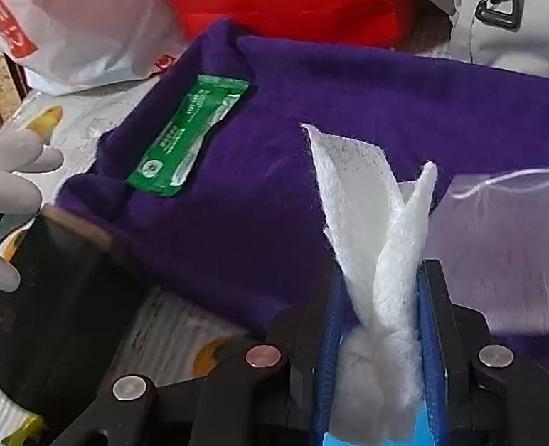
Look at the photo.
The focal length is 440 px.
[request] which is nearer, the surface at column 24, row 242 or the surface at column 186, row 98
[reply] The surface at column 24, row 242
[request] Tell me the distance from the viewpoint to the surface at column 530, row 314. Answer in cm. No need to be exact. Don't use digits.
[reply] Seventeen centimetres
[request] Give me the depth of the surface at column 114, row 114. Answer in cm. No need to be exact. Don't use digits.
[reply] Forty-two centimetres
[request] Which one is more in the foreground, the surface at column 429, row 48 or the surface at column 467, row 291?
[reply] The surface at column 467, row 291
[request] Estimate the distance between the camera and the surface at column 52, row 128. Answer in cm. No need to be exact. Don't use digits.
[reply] Forty-five centimetres
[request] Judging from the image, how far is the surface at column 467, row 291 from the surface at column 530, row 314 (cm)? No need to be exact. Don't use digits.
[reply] Four centimetres
